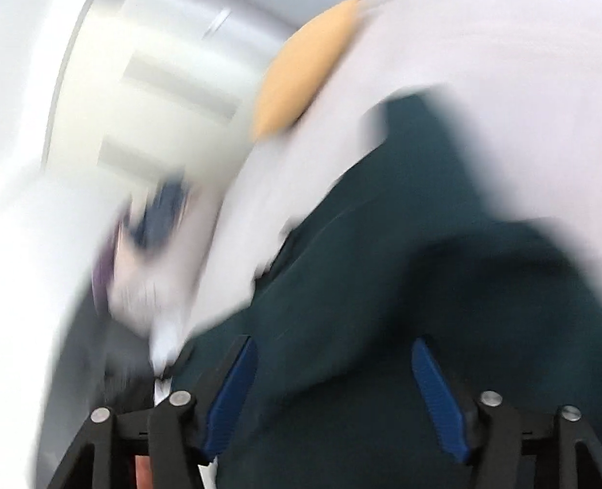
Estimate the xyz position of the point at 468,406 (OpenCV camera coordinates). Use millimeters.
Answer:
(47, 47, 66)

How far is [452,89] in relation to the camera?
0.208m

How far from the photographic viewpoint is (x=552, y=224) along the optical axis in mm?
102

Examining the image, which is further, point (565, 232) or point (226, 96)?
point (226, 96)

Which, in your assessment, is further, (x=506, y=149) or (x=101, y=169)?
(x=101, y=169)

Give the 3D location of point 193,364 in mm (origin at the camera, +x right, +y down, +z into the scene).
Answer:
(-130, 139, 317)

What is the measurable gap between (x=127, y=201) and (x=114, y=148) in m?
0.485

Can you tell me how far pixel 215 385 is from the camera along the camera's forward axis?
0.083 m

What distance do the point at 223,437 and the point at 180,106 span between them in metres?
2.253

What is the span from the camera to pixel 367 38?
1.709 ft

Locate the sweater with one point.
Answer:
(429, 313)

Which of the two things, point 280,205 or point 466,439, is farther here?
point 280,205

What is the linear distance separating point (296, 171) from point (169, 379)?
16.47 inches

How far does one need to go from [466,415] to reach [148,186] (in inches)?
100.84

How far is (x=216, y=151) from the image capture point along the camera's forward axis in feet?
6.998

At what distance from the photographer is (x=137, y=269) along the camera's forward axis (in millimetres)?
1142

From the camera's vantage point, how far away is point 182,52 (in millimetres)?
1622

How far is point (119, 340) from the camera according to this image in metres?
1.360
